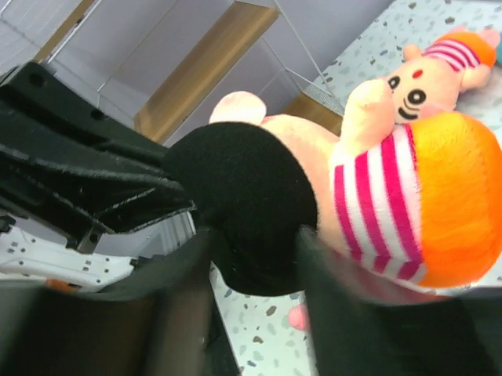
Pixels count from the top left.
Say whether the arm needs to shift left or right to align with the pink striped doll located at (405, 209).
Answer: right
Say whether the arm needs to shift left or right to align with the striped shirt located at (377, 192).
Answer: right
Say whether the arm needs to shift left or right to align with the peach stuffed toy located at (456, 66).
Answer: right
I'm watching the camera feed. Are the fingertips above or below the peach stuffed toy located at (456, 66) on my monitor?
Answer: below
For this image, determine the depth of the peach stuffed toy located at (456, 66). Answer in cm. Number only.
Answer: 42.2
